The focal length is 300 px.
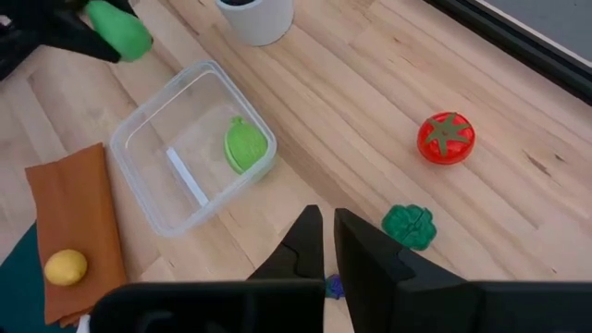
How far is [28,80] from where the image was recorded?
0.547 meters

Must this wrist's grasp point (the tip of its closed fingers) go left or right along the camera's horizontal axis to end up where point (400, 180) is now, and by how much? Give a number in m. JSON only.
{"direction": "right", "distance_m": 0.110}

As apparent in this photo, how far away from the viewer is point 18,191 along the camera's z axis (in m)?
0.481

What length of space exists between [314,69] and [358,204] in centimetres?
19.1

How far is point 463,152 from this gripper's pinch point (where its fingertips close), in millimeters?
249

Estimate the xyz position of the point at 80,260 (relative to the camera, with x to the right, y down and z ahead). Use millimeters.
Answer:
(-274, 115, 381)

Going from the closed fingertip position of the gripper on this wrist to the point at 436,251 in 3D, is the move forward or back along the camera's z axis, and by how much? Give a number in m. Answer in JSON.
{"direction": "forward", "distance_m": 0.205}

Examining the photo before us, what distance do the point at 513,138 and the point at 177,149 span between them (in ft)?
1.365

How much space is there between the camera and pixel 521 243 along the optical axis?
29.7 centimetres

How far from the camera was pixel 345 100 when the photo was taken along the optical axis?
0.383m

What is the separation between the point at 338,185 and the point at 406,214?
0.305 ft

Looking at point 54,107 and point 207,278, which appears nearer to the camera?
point 207,278

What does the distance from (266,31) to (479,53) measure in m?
0.269

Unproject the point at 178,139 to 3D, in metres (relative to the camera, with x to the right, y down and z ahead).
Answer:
(-0.166, -0.044, 0.427)

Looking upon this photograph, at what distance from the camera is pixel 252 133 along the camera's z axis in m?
0.353

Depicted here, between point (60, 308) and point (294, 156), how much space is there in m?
0.353

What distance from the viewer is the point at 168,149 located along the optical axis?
0.427m

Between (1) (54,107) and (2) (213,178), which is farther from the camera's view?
(1) (54,107)

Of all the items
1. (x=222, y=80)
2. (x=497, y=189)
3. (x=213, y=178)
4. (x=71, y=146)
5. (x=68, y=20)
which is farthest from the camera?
(x=71, y=146)

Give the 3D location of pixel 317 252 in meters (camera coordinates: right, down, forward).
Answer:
(0.006, 0.020, 0.071)

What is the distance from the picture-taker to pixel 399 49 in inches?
15.06

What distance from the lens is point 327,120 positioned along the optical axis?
38.2 centimetres

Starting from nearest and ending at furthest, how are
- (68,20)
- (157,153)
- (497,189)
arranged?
(68,20) < (497,189) < (157,153)

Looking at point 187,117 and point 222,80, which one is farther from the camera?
point 187,117

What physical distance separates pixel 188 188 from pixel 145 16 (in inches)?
13.05

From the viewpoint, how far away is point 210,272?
0.368 m

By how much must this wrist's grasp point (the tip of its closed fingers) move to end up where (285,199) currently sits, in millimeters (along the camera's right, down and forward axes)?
(-21, 17, 259)
